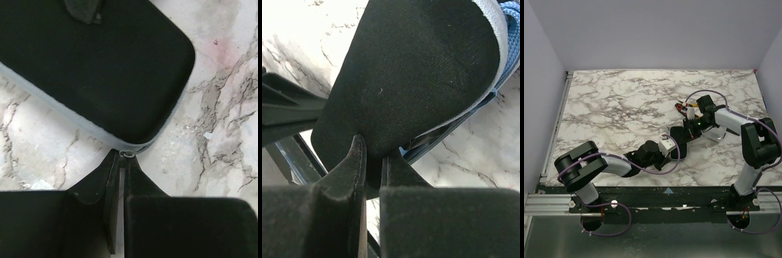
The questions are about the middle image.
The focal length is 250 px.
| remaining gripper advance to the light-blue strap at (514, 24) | 0.009 m |
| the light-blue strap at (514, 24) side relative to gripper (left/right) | right |
